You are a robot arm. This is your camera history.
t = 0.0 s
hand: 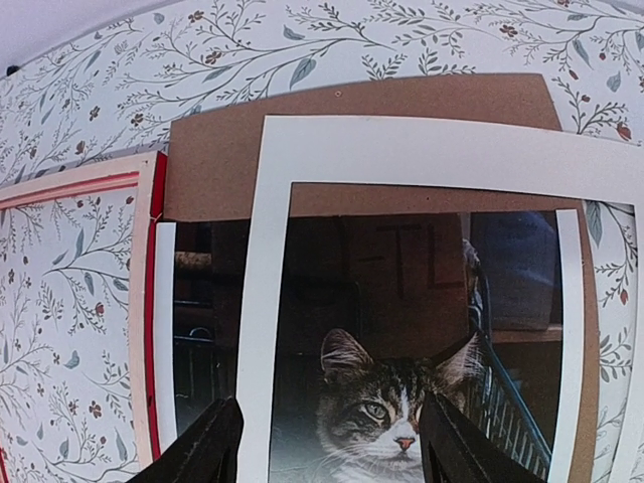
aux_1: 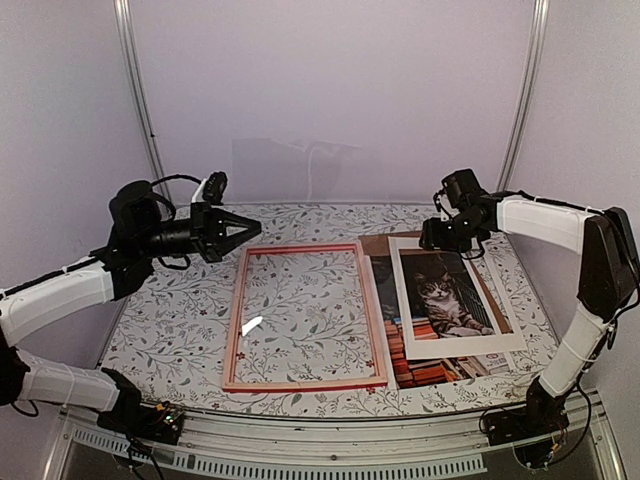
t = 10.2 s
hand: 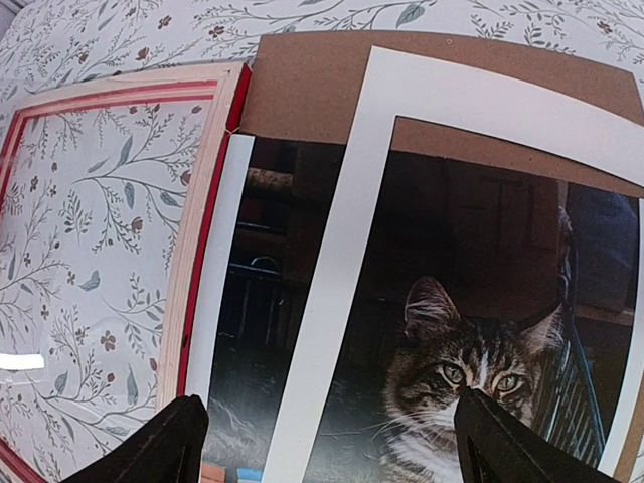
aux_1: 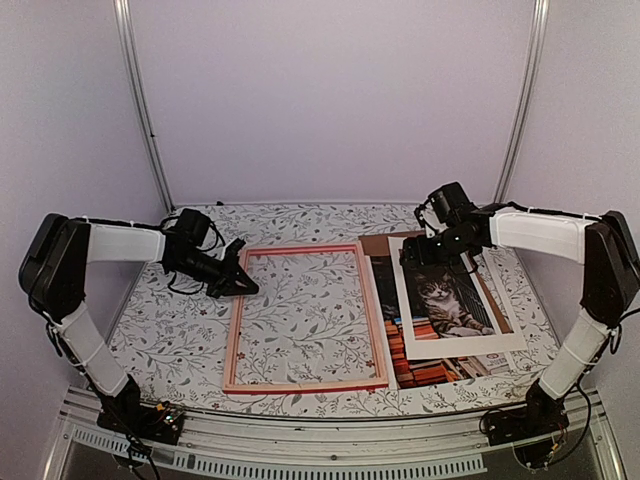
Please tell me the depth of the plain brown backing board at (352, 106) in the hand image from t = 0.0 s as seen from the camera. 23.0 centimeters.
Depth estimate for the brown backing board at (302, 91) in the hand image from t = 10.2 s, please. Its depth is about 21.4 centimeters.
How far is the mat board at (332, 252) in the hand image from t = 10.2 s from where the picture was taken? I'd say 19.5 centimeters.
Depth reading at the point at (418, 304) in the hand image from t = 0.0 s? Depth: 20.0 centimeters.
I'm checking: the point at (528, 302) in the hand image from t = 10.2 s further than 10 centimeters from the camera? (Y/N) Y
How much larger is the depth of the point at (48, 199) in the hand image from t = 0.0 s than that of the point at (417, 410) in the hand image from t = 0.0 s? 9.3 centimeters more distance.
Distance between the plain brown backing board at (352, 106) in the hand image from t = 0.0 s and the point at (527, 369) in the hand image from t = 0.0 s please About 21.3 centimeters.
